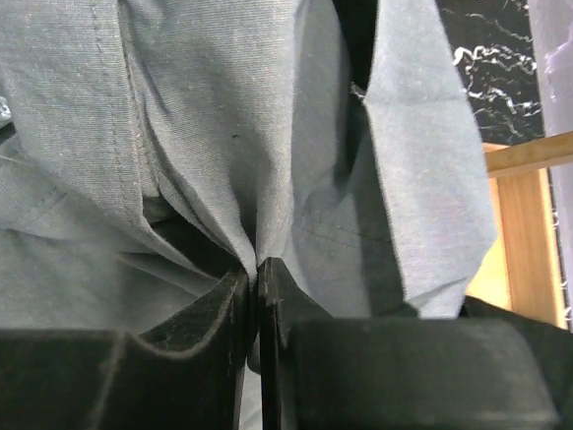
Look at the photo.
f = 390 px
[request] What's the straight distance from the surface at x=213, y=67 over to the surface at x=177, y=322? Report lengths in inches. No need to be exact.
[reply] They're about 3 in apart.
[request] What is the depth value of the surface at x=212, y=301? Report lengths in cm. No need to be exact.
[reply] The depth is 9 cm.
